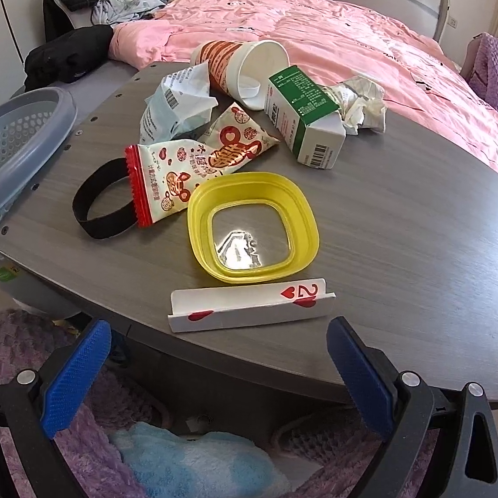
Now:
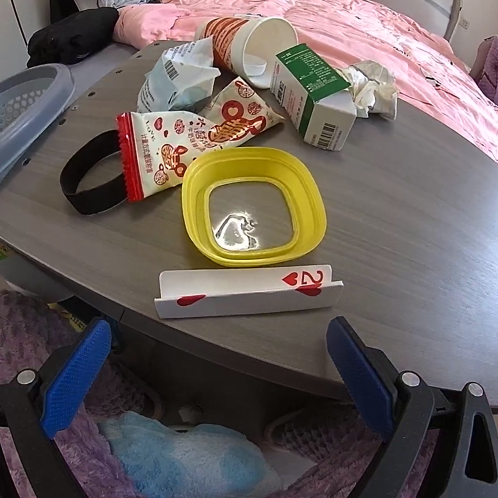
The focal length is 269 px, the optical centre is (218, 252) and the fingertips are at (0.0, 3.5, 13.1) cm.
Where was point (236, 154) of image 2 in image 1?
[235, 179]
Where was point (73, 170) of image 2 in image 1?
[84, 197]
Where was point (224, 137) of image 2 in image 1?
[223, 162]
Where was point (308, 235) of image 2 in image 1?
[303, 252]
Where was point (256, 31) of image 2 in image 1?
[249, 56]
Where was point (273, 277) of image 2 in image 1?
[273, 292]
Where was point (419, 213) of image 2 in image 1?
[409, 224]
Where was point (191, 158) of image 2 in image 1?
[194, 184]
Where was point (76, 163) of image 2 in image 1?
[86, 191]
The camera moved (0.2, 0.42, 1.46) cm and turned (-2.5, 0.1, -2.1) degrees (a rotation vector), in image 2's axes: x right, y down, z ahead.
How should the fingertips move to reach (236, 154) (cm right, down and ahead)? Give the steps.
In image 1: (235, 179)
Lens distortion: too large to triangulate
Depth by eye ≈ 14.9 cm
Right of the camera ≈ 1.0 cm
Down from the camera ≈ -5.7 cm
Offset = (right, down, depth) − fingertips = (1.0, -5.7, 14.9) − (0.0, 3.5, 13.1) = (1.0, -9.2, 1.8) cm
Between the fingers? no
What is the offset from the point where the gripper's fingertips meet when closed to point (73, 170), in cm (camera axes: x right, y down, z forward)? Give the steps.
In image 1: (84, 197)
Lens distortion: too large to triangulate
Depth by eye ≈ 14.9 cm
Right of the camera ≈ -9.3 cm
Down from the camera ≈ -5.3 cm
Offset = (right, down, depth) − fingertips = (-9.3, -5.3, 14.9) − (0.0, 3.5, 13.1) = (-9.3, -8.8, 1.8) cm
Between the fingers? no
